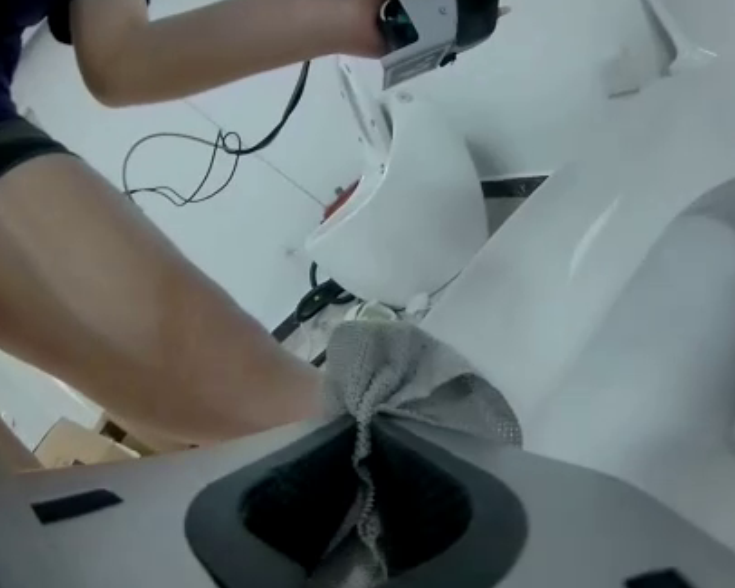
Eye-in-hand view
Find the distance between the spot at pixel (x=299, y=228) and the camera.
1.53 m
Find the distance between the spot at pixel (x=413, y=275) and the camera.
0.90 m
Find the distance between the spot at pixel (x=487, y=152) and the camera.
0.98 m
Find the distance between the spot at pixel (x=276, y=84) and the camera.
1.23 m
